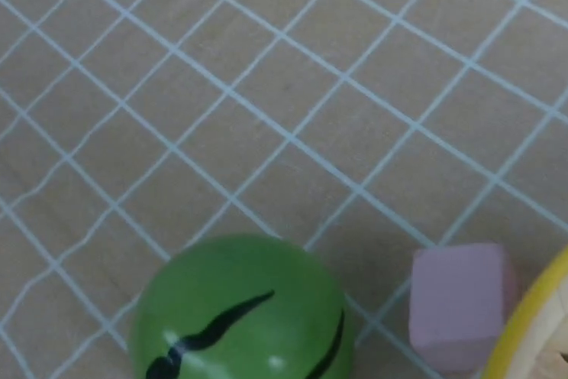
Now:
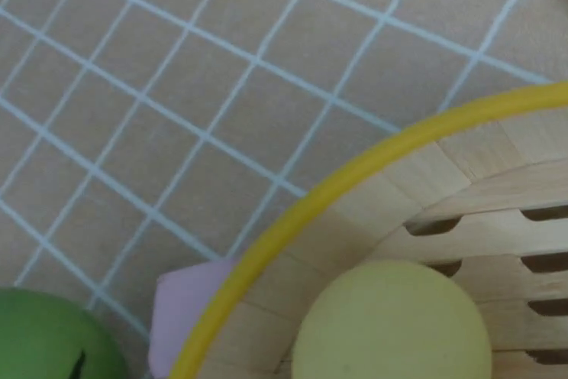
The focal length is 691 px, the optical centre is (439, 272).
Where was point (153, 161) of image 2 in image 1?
[358, 140]
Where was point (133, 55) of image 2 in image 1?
[336, 36]
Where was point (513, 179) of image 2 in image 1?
out of view
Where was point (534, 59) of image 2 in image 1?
out of view
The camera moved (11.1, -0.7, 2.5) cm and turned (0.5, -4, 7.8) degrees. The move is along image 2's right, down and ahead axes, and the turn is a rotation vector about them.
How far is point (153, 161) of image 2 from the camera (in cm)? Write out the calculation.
In image 1: (358, 140)
Lens distortion: small
Corrected for the turn = (358, 140) rotated by (-0.5, 4, -7.8) degrees = (390, 156)
Disparity in x = 390 − 153 = 237 px
Pixels from centre = 390 − 439 = -49 px
Depth = (focal length × move right − pixels from centre × move ahead) / disparity = (691 × 11.1 − (-49) × 2.5) / 237 = (7670.1 − (-122.5)) / 237 = 7792.6 / 237 = 32.9 cm
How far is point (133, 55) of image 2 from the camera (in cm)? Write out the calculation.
In image 1: (336, 36)
Lens distortion: small
Corrected for the turn = (336, 36) rotated by (-0.5, 4, -7.8) degrees = (355, 58)
Disparity in x = 355 − 133 = 222 px
Pixels from centre = 355 − 439 = -84 px
Depth = (focal length × move right − pixels from centre × move ahead) / disparity = (691 × 11.1 − (-84) × 2.5) / 222 = (7670.1 − (-210)) / 222 = 7880.1 / 222 = 35.5 cm
